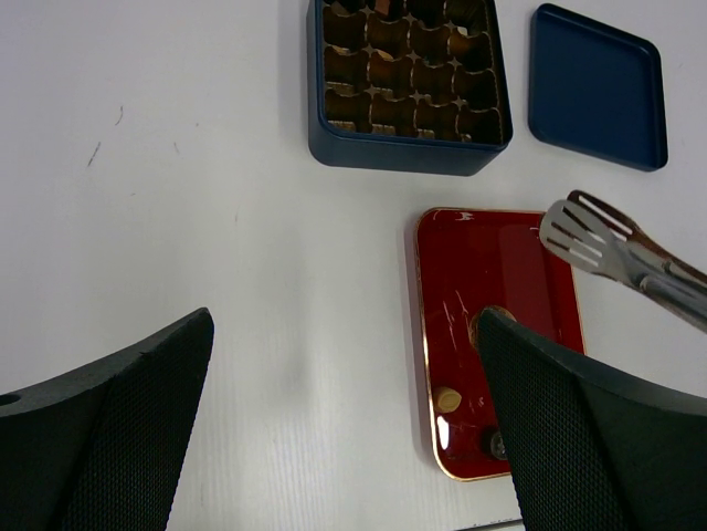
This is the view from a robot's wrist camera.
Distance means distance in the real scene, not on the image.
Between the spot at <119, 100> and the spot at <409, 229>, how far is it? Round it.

About 28 centimeters.

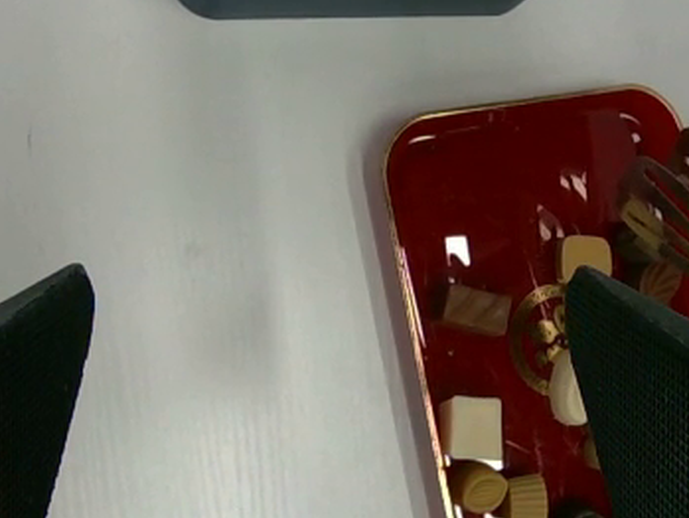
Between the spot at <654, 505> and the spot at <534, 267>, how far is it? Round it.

About 28 centimeters.

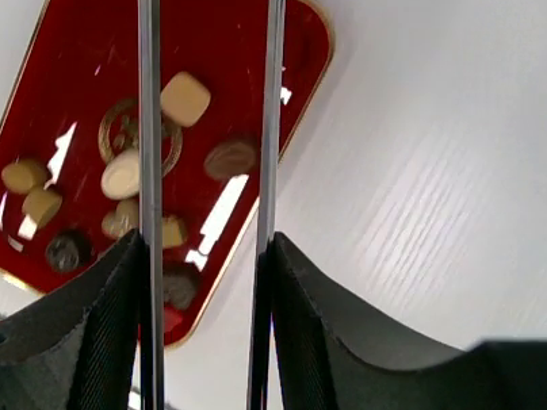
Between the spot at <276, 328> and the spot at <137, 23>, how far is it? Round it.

About 25 centimeters.

